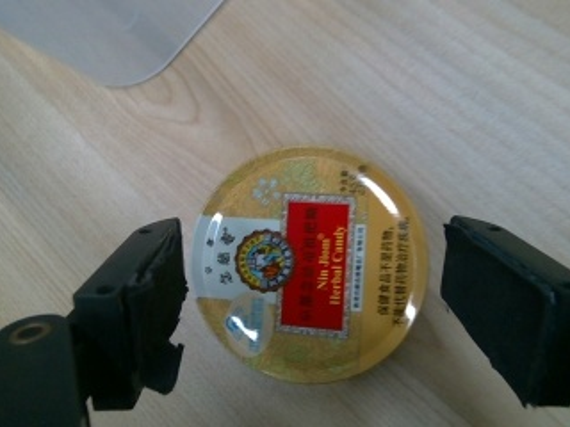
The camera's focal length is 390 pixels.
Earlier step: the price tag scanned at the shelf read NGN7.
1. Distance of the spot at 328,326 from camera < 7 centimetres? Return a boolean.
False
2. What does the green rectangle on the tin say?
The rectangle is red; it says "Nin Jiom Herbal Candy".
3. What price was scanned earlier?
The scanned price was NGN7.
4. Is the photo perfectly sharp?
No, it is slightly soft and grainy, with bright glare on the shiny rim.
5. How far do you reckon the round tin at 309,265 is from the spot at 328,326? No need to be exact.
Somewhere around 2 centimetres.
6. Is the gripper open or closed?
The gripper is open, with its fingers wide apart.
7. What's the z-distance of the round tin at 309,265 from the camera? No need to be exact.
Somewhere near 11 centimetres.
